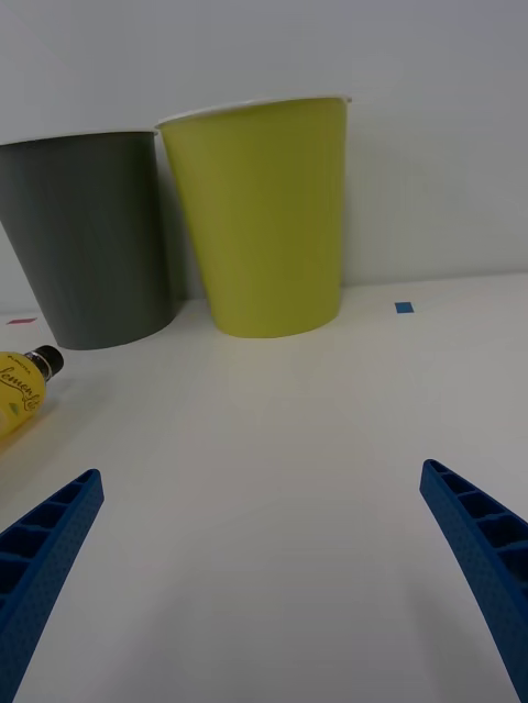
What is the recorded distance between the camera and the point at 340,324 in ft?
1.615

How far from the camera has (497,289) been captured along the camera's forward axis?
0.532m

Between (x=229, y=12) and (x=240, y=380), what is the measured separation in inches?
16.91

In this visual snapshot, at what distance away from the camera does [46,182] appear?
0.426m

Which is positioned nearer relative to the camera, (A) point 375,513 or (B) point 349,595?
(B) point 349,595

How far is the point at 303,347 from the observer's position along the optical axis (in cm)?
44.8

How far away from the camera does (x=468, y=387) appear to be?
1.116 ft

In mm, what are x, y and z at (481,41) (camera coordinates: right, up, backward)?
(246, 351, -481)

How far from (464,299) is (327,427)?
309 mm

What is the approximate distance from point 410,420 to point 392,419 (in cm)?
1.3

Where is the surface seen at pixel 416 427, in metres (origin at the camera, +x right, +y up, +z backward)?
(0.108, -0.053, -0.301)

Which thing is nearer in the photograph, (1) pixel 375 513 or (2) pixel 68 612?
(2) pixel 68 612

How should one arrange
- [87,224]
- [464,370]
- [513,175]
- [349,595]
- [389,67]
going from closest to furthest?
1. [349,595]
2. [464,370]
3. [87,224]
4. [389,67]
5. [513,175]

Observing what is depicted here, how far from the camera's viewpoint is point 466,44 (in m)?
0.484

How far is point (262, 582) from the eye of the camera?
0.206 metres

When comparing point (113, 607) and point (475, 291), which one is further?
point (475, 291)

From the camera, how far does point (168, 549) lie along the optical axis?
0.230m

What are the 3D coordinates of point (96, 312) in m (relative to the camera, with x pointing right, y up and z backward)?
(-0.193, 0.046, -0.499)

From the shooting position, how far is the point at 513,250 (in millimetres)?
583

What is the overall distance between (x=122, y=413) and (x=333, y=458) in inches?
7.42

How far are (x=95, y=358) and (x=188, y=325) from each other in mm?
123

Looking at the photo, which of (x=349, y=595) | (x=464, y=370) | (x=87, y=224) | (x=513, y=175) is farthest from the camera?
(x=513, y=175)

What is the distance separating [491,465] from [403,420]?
2.64 inches
